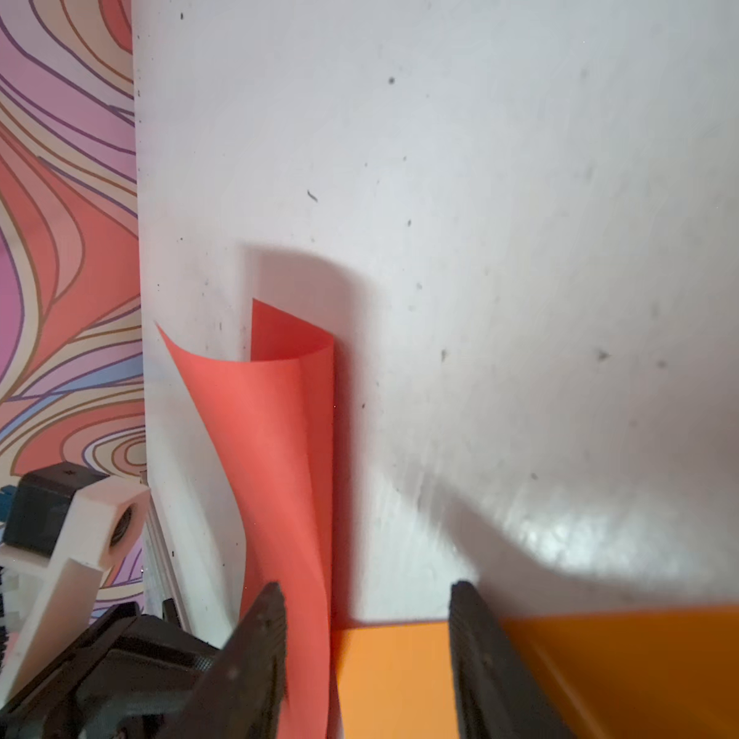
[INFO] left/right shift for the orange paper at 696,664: Right by 4.8 cm.
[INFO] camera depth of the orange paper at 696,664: 6.2 cm.
